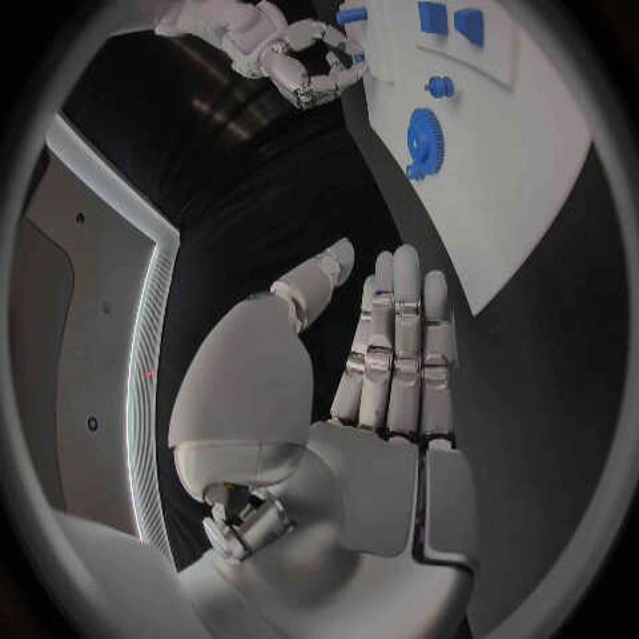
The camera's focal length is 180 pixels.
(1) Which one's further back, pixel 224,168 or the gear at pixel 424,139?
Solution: Pixel 224,168
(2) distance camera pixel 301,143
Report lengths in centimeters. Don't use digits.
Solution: One hundred seventeen centimetres
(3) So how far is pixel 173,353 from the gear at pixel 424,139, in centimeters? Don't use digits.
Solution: One hundred fifty centimetres
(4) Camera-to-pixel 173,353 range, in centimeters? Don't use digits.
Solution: One hundred three centimetres
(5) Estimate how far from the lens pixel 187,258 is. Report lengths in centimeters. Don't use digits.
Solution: One hundred twenty-four centimetres
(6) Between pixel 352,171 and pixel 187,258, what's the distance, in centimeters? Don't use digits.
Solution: One hundred thirty-seven centimetres
